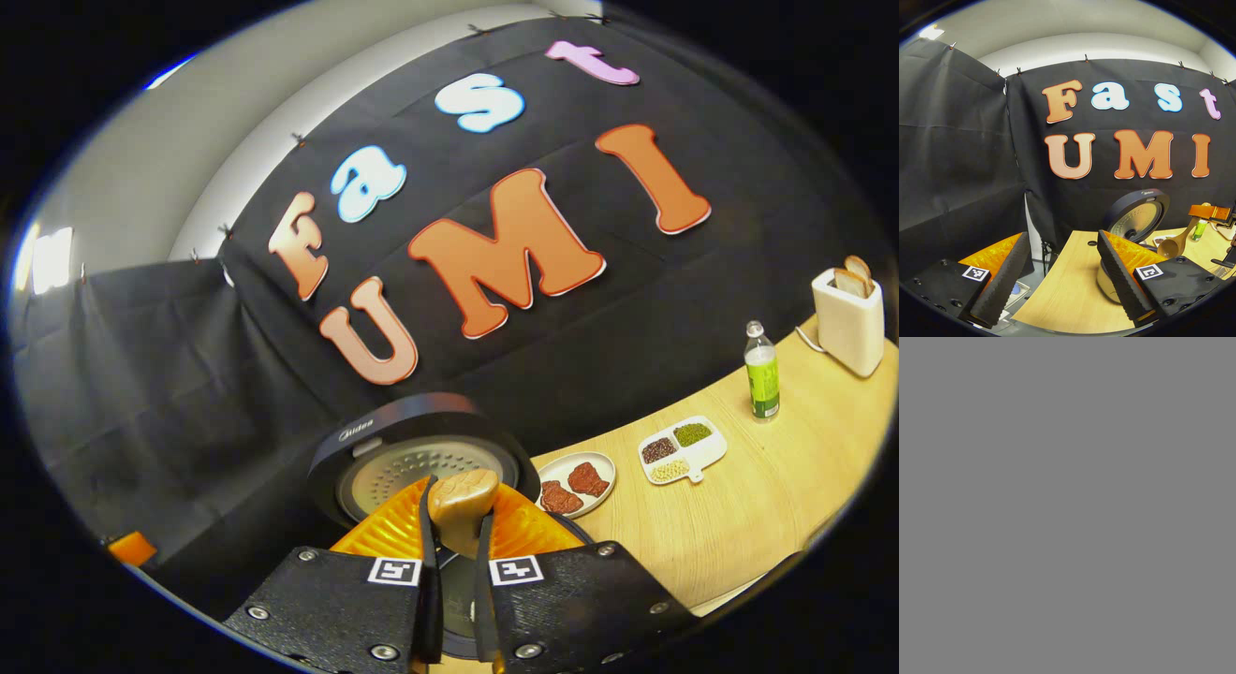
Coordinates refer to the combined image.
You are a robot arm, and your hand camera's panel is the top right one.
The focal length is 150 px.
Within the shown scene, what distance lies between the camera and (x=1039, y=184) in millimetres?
1047

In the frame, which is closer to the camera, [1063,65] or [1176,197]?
[1176,197]

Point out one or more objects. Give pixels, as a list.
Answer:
- wooden spoon (1174, 243)

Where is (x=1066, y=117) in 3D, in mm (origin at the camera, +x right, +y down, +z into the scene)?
(-5, -359, 883)

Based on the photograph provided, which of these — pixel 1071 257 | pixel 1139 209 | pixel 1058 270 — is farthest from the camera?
pixel 1071 257

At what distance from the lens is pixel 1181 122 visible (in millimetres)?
655

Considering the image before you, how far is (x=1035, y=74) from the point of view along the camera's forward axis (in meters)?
0.922

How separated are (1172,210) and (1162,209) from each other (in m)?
0.517

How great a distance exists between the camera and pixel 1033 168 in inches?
40.37

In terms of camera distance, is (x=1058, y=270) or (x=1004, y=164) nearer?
(x=1058, y=270)

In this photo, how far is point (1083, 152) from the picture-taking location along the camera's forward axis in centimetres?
87.1

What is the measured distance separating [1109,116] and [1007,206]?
857 millimetres

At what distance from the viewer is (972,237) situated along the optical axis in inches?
20.47

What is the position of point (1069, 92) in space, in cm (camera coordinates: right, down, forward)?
(2.2, -56.0, 85.8)

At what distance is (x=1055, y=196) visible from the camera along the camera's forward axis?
1036 mm

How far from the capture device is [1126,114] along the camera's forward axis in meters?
0.764

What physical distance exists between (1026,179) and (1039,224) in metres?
0.412

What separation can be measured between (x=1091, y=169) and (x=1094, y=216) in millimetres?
339
